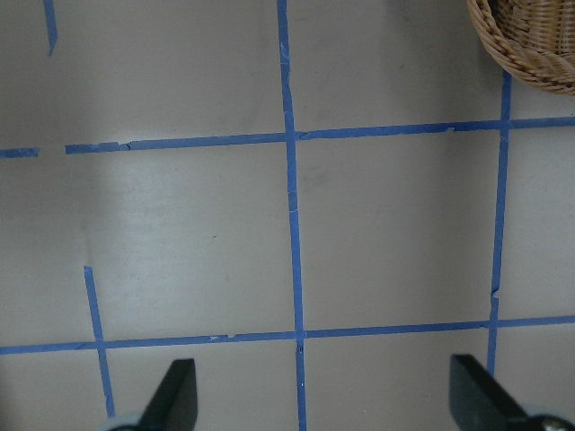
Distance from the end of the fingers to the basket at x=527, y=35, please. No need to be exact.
43 cm.
